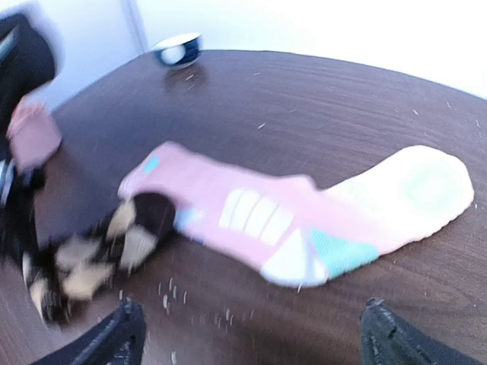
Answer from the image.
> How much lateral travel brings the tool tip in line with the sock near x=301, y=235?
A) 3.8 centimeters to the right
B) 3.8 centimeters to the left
A
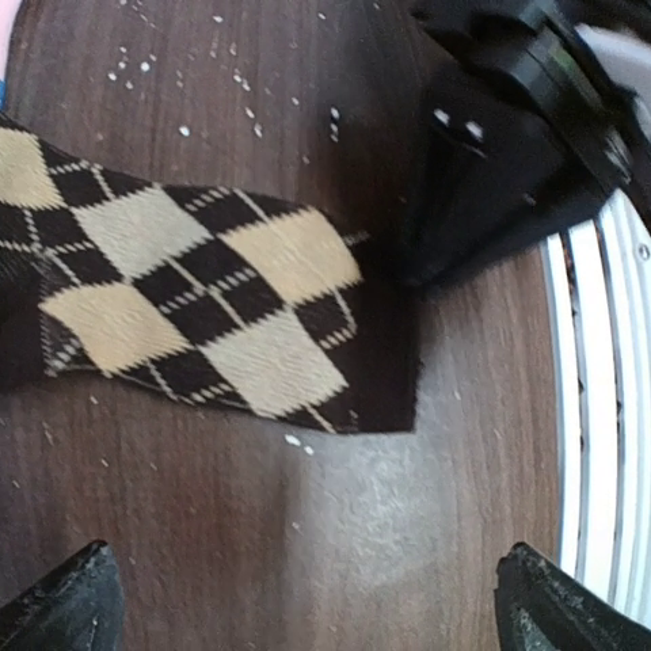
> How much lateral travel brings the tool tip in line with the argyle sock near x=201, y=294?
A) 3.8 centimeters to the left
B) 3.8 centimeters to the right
A
